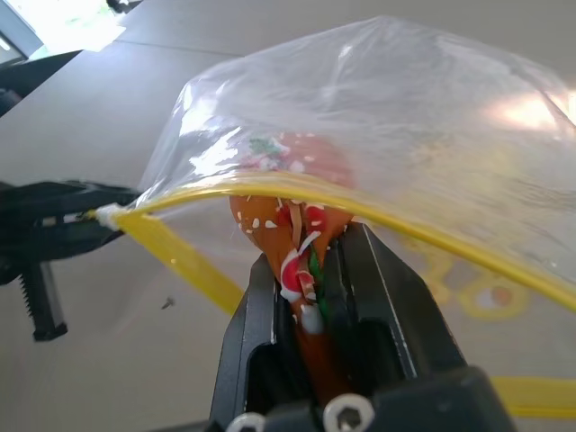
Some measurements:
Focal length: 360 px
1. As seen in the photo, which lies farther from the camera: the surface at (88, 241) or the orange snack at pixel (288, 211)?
surface at (88, 241)
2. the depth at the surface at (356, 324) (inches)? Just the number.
2.4
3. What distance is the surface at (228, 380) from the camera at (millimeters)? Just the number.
61
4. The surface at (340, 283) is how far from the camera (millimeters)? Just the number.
67
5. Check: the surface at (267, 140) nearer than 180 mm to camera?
yes
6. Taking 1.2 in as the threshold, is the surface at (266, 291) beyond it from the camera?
yes
